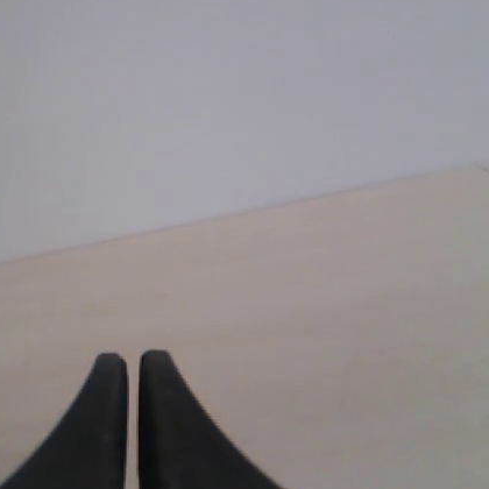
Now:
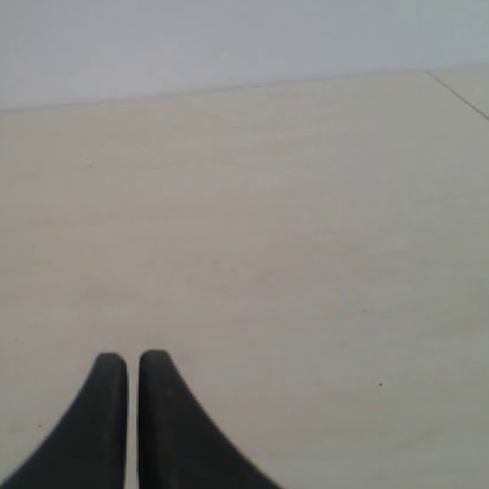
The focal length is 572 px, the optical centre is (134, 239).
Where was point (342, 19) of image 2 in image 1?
[382, 130]
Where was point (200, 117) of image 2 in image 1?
[256, 236]
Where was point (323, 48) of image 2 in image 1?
[367, 158]
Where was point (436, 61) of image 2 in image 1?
[485, 155]
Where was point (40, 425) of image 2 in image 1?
out of view
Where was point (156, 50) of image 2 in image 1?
[206, 180]
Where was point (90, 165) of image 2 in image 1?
[155, 297]
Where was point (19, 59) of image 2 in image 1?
[81, 205]
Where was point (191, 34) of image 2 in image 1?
[237, 162]
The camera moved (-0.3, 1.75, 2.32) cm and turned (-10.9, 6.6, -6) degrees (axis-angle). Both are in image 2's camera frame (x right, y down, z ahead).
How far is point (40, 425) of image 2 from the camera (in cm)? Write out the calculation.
Match in image 1: out of view, so can't triangulate
Estimated depth: about 30.8 cm
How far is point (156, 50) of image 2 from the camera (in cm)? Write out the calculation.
Match in image 1: (206, 180)
Lens distortion: small
Corrected for the turn = (206, 180) rotated by (10.9, -6.6, 6) degrees = (153, 72)
Disparity in y = 72 - 50 = 22 px
Pixels from centre = 72 - 239 = -167 px
Depth = (focal length * move down - pixels from centre * move ahead) / disparity = (572 * 1.75 - (-167) * 2.32) / 22 = (1001 - (-387.44)) / 22 = 1388.44 / 22 = 63.1 cm
